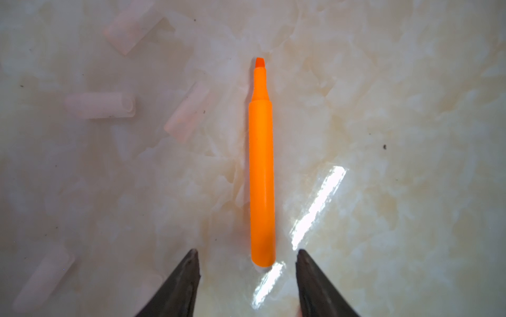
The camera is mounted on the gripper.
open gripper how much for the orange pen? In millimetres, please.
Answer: 15 millimetres
